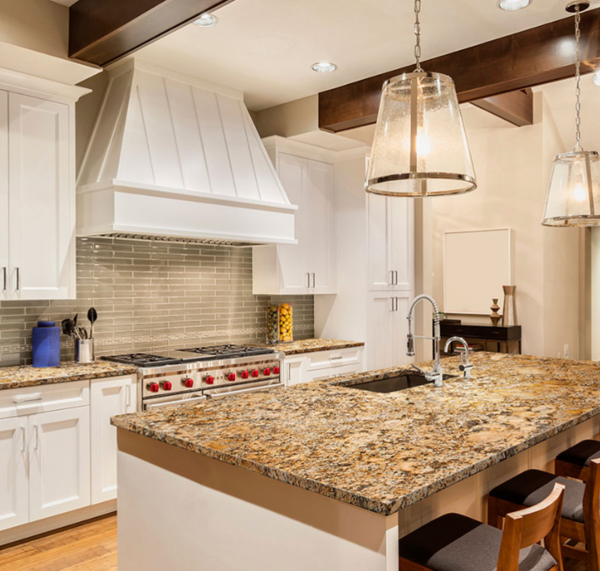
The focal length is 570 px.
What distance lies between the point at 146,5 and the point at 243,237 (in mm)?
1833

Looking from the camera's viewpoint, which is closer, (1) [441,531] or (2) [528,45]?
(1) [441,531]

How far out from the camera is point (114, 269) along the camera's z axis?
13.3 ft

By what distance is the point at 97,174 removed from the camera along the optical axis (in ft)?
11.8

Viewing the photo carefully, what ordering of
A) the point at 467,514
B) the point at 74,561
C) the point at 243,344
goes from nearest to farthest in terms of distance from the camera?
the point at 467,514 → the point at 74,561 → the point at 243,344

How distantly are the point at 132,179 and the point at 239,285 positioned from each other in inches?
63.2

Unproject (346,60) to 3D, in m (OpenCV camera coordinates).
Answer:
(0.32, -1.54, 3.85)

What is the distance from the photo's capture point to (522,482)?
2.28 metres

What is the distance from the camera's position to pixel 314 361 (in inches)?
184

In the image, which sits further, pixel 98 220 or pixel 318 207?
pixel 318 207

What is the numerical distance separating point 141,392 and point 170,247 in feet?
4.11

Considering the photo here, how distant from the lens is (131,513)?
2209 millimetres

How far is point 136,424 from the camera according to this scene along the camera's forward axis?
210 centimetres

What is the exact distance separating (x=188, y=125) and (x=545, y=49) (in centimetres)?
237

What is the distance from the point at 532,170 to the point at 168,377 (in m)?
5.01

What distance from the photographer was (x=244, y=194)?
13.8 ft

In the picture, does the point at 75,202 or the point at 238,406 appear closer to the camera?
the point at 238,406

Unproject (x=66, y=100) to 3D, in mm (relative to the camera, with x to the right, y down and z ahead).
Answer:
(-1463, -1158, 3531)

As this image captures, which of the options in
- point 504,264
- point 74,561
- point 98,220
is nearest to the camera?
point 74,561

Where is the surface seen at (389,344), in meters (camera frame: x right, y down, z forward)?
(0.84, 0.55, 5.32)

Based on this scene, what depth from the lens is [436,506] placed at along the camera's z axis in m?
2.07

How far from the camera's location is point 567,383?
9.44 feet

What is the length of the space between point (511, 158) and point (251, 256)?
12.1 feet
